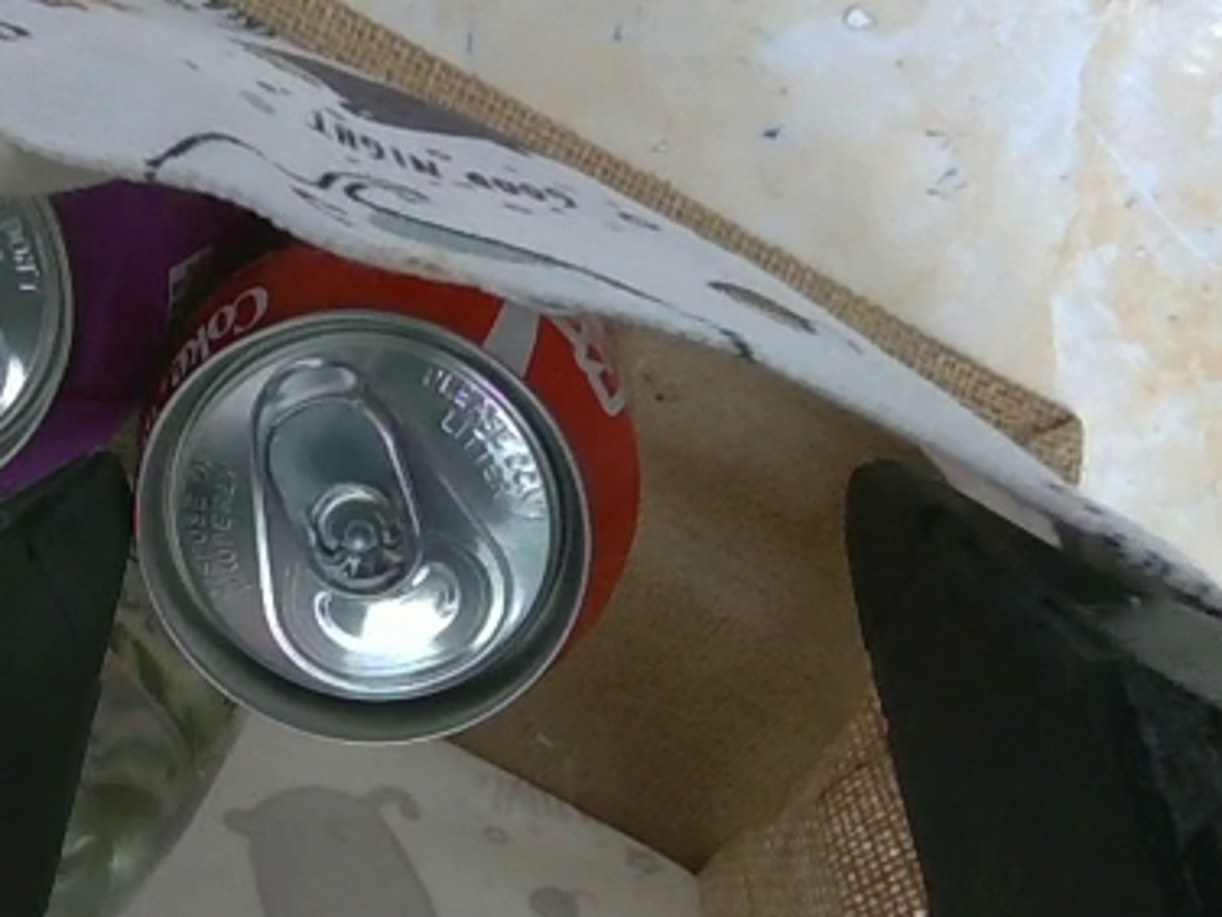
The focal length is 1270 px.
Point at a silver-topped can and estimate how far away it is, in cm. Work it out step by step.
Location: (359, 489)
Edge pixels: (141, 526), (586, 526)
Apparent size = 586 - 141 = 445 px
Real size ≈ 5.3 cm
Depth = focal length × real size / apparent size = 1270 × 5.3 / 445 = 15.1 cm
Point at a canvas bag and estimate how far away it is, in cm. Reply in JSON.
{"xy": [713, 726], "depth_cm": 27.2}
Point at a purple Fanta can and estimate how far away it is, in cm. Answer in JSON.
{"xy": [144, 245], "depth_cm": 15.6}
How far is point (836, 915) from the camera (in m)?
0.192
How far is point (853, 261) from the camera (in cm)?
25.0
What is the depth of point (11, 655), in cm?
11.6
